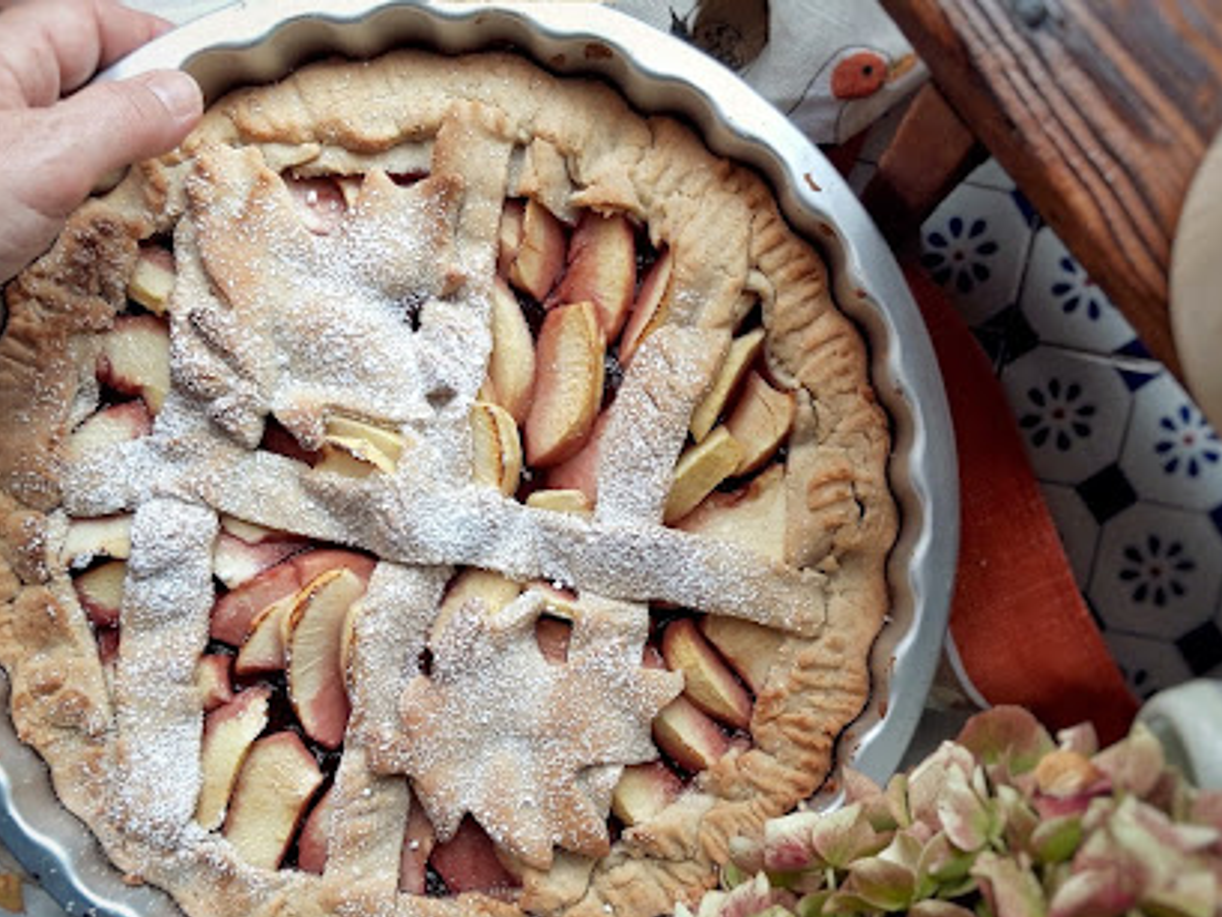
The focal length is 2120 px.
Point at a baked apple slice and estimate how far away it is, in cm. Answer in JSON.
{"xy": [321, 655], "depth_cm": 62.4}
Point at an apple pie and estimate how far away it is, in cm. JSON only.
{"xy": [434, 518], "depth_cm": 61.4}
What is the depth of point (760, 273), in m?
0.627
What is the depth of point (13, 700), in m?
0.625
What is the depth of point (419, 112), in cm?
62.4
